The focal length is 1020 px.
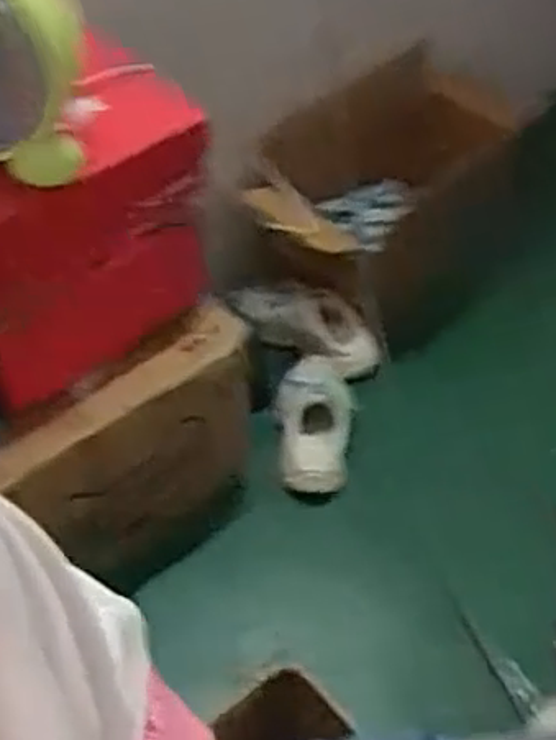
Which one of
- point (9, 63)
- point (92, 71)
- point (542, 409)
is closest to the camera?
point (9, 63)

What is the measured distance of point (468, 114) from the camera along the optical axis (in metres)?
1.87

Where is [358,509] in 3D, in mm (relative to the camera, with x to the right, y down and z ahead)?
(124, 214, 1558)

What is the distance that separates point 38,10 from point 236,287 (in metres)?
0.70

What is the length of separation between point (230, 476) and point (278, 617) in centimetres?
28.2

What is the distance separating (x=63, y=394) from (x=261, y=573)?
48.2 cm

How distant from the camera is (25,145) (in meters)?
1.08

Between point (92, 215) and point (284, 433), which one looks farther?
point (284, 433)

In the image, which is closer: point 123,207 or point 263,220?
point 123,207

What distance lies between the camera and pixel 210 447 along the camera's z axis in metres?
1.34

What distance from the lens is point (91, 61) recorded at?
1.17 m

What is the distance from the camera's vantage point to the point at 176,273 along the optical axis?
1296 millimetres

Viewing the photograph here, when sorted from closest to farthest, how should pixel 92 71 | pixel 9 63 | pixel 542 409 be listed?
1. pixel 9 63
2. pixel 92 71
3. pixel 542 409

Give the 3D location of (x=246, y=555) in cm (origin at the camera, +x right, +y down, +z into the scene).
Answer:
(-4.7, 28.3, 154.2)

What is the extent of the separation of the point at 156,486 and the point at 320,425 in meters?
0.30

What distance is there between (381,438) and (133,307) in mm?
505

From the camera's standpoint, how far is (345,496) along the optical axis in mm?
1566

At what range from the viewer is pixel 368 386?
1.62 meters

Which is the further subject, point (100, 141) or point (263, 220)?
point (263, 220)

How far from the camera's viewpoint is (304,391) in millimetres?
1525

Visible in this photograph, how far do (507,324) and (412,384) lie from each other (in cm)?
17.5

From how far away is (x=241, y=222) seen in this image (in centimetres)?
155.2

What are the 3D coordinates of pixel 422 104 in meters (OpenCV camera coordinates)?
(0.255, -0.466, 1.842)
